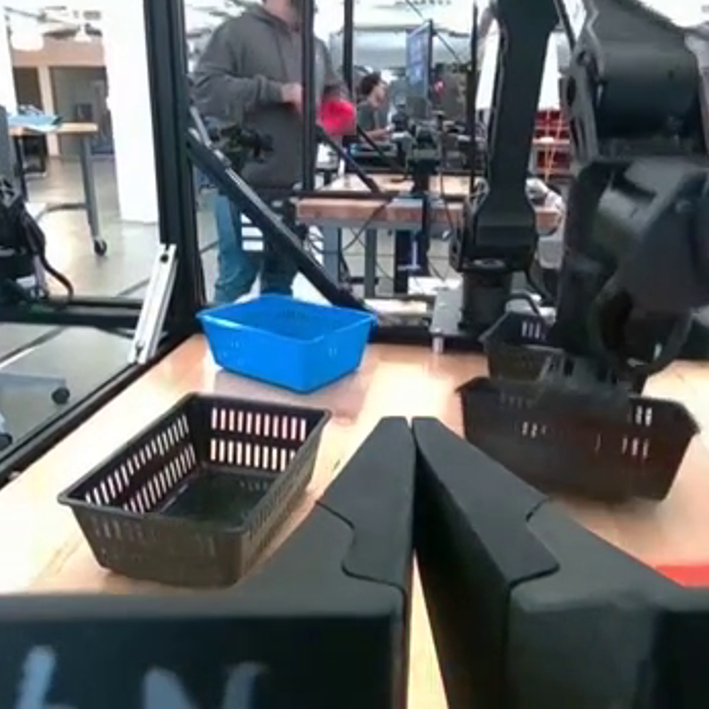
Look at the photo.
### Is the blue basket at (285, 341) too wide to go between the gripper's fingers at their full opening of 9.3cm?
Yes.

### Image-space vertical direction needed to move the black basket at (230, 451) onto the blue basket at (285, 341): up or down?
Up.

